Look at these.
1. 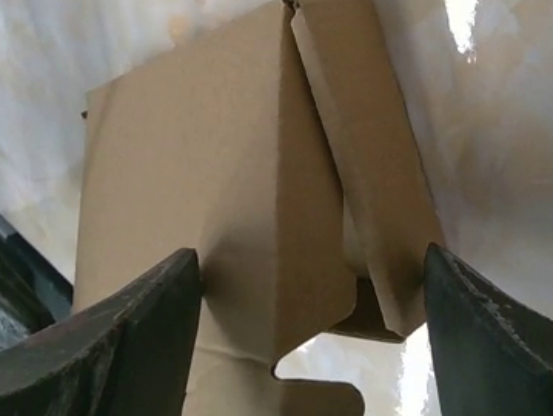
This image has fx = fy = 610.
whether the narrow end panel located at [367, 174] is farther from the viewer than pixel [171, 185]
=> No
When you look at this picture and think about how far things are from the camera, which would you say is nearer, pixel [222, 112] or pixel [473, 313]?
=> pixel [473, 313]
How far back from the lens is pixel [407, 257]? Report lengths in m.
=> 0.141
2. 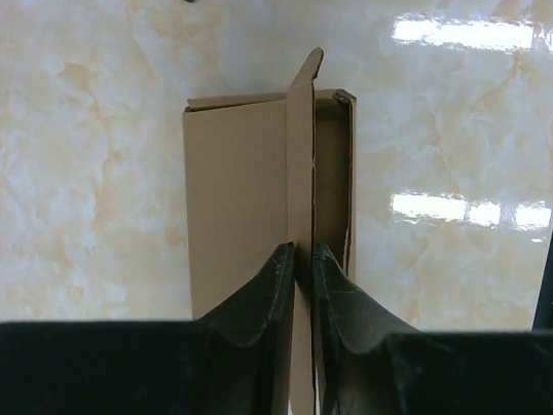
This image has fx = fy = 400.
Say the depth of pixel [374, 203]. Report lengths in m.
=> 0.218
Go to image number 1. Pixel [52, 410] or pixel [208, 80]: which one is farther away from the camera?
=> pixel [208, 80]
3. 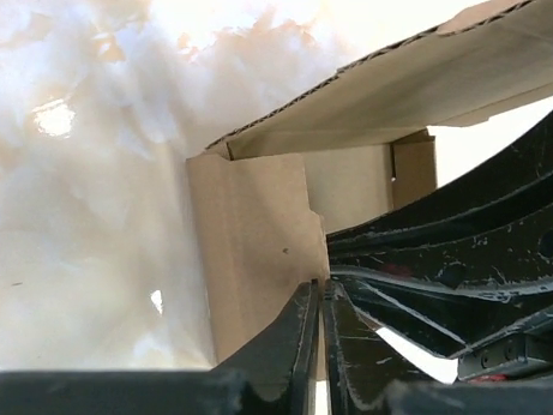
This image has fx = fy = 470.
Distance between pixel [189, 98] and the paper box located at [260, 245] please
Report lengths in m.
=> 0.060
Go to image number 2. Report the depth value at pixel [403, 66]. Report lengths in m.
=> 0.204
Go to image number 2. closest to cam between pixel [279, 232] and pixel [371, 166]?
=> pixel [279, 232]
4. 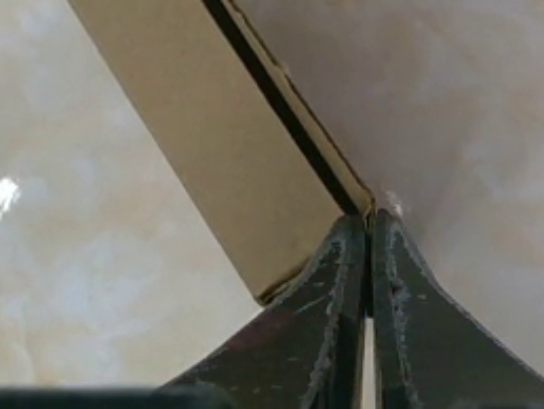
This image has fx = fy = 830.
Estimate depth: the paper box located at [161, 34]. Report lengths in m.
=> 0.164
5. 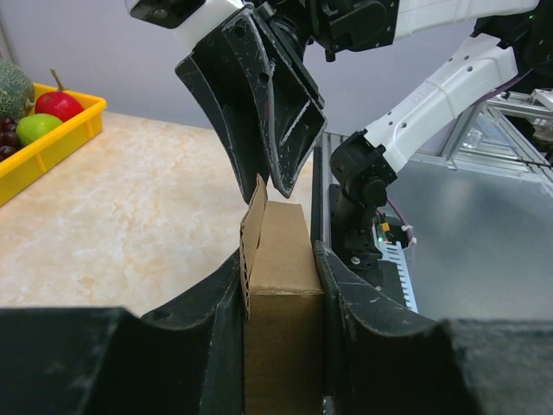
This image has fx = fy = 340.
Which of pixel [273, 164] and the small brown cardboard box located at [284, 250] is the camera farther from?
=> pixel [273, 164]
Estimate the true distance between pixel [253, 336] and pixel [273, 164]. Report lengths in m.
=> 0.142
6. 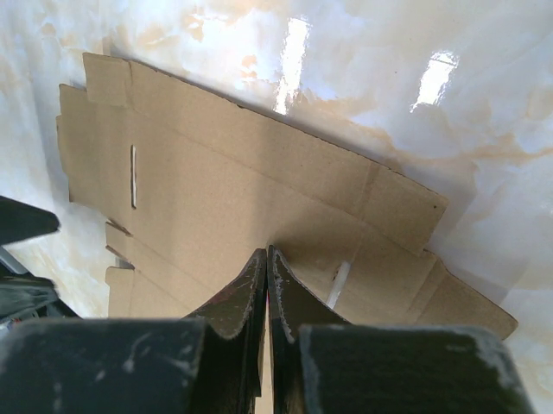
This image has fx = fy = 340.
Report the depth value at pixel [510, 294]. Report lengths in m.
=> 0.105
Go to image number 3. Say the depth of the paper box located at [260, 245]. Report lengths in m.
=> 0.154
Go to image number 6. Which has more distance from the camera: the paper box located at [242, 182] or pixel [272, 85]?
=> paper box located at [242, 182]
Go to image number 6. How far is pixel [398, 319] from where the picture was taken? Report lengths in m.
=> 0.129
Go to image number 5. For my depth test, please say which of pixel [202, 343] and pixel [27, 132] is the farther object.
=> pixel [27, 132]
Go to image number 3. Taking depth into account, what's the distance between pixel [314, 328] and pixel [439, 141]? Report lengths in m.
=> 0.226
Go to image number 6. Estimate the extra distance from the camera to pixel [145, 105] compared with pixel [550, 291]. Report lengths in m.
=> 0.063
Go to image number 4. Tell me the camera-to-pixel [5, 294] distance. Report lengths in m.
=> 0.260
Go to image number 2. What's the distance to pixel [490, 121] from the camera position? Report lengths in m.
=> 0.199
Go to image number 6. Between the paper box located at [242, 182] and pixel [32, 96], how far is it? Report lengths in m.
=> 0.175
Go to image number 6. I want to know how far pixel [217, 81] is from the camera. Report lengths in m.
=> 0.136
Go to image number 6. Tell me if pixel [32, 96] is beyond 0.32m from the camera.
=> No
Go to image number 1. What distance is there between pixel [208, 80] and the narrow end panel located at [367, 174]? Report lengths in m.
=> 0.052
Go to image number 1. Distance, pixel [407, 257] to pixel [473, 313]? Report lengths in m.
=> 0.039
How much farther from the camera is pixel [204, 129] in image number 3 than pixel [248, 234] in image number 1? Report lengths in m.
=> 0.037
